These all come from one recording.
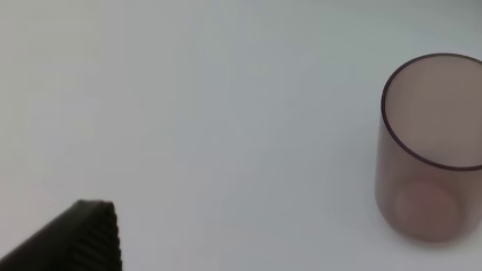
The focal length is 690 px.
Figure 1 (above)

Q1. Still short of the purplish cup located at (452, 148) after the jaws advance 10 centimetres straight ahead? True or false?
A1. True.

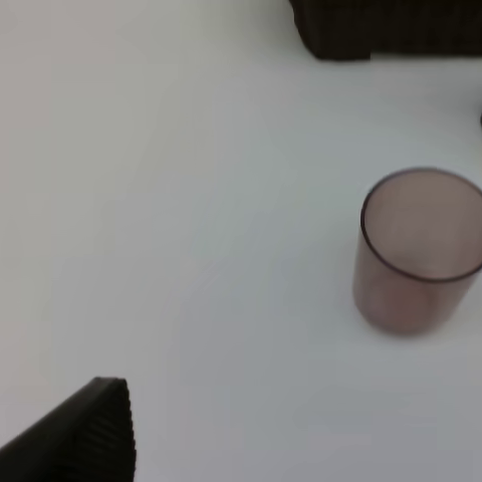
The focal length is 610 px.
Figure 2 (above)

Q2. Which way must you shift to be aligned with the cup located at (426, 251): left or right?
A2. Right, as far as I can tell.

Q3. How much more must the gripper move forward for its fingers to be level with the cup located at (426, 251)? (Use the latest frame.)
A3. 23.6 centimetres.

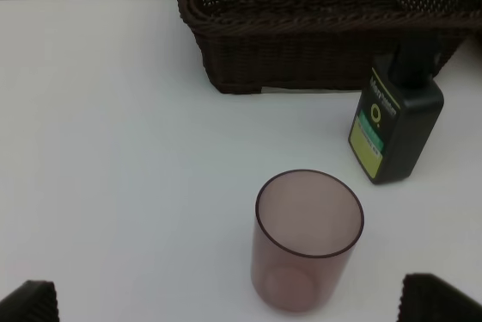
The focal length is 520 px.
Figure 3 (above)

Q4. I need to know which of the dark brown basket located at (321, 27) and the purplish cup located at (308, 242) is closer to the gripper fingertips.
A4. I'd say the purplish cup.

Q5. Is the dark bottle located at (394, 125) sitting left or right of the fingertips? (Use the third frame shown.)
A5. Going by the photo, right.

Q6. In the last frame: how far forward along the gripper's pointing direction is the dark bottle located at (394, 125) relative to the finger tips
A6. 28.2 centimetres forward.

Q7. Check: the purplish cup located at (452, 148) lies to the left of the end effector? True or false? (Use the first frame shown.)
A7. False.

